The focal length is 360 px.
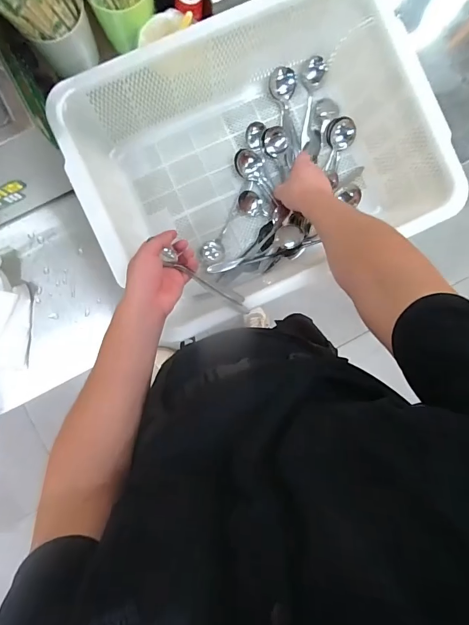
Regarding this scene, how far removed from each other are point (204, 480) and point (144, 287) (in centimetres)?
26.9

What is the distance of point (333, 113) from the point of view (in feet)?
2.310

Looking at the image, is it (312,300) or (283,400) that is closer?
(283,400)

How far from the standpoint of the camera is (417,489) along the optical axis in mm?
210

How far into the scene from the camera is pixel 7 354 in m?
0.679

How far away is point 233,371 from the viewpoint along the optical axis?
1.251 feet

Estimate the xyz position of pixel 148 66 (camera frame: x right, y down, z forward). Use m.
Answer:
(-0.133, -0.379, 0.544)

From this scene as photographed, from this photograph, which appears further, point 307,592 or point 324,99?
point 324,99

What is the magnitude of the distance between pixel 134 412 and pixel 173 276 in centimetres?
20.2

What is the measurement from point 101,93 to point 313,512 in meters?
0.628

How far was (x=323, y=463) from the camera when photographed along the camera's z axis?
0.250 meters

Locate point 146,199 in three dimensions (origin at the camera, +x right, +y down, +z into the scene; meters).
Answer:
(-0.170, -0.217, 0.686)

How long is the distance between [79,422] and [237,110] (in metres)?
0.624

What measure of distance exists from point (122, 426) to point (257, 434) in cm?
17.7

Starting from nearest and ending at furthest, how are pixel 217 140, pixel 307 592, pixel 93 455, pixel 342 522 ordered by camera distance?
pixel 307 592
pixel 342 522
pixel 93 455
pixel 217 140

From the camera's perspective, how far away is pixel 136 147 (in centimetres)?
68.3

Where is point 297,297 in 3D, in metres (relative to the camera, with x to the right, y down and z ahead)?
(0.276, -0.069, 1.598)

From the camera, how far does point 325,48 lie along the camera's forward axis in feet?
2.165

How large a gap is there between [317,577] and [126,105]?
675 mm

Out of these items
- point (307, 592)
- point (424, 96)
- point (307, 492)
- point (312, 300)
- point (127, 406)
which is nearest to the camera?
point (307, 592)

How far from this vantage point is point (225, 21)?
21.29 inches

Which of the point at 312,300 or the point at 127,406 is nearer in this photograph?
the point at 127,406

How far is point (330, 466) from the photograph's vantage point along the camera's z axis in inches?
9.68
